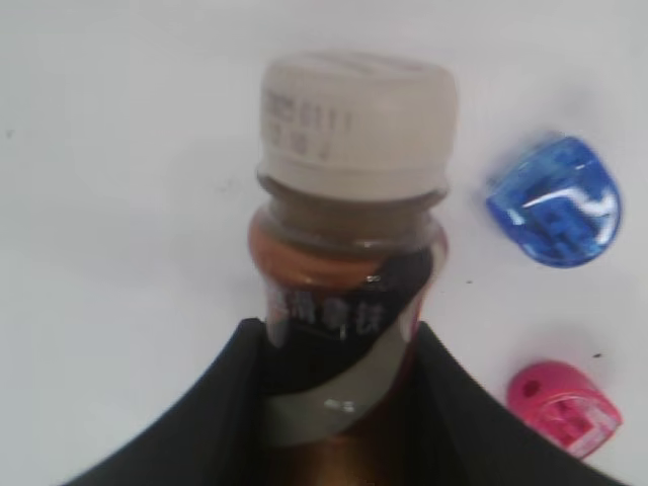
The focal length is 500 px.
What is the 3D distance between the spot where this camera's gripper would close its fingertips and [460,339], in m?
0.099

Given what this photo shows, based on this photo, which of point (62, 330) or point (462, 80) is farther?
point (62, 330)

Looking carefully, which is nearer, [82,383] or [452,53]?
[452,53]

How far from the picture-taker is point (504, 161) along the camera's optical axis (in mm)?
178

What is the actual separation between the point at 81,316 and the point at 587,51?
207mm

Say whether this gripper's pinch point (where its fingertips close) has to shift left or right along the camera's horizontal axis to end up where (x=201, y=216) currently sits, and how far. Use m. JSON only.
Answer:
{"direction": "left", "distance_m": 0.048}

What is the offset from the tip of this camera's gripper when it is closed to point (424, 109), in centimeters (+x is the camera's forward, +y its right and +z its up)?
(4.6, 3.1, 7.0)

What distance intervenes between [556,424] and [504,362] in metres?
0.029

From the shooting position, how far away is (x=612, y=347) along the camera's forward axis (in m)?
0.205

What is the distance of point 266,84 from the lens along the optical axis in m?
0.167

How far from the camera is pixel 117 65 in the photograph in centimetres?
16.5

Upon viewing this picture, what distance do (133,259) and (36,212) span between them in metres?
0.037

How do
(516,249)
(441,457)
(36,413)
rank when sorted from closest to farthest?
(441,457), (516,249), (36,413)

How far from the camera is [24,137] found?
0.173 meters

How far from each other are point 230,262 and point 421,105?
0.297 feet

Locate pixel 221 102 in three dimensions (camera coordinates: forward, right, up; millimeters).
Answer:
(170, -35, 42)

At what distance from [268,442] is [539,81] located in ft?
0.465

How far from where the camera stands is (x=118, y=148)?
17.5cm

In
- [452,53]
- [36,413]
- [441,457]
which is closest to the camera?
[441,457]

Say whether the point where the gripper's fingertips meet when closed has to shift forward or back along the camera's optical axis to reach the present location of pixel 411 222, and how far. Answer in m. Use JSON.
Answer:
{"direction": "forward", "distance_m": 0.059}

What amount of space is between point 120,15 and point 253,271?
98 millimetres

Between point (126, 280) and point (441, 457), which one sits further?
point (126, 280)

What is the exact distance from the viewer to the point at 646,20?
16.1 cm

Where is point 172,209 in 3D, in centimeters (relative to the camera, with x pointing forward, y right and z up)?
(18.3, -5.6, 0.6)

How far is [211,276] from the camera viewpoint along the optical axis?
192 mm

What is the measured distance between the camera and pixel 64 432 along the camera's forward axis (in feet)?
0.710

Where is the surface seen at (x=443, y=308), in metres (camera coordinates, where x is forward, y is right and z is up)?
(0.198, 0.047, -0.033)
